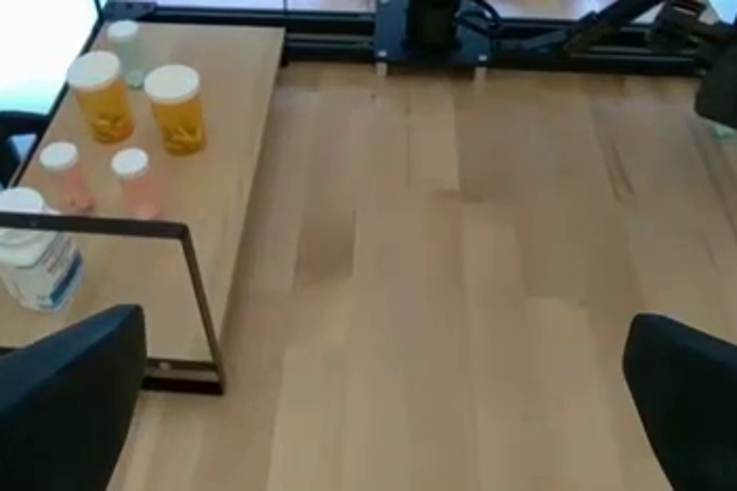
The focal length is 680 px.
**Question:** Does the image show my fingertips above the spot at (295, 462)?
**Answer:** yes

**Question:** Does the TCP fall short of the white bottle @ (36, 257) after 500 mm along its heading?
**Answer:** no

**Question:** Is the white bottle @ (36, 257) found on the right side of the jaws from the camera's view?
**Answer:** no

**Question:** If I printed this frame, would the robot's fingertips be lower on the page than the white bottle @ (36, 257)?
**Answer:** yes

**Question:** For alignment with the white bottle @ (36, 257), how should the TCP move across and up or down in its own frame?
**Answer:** left: 201 mm, then down: 117 mm

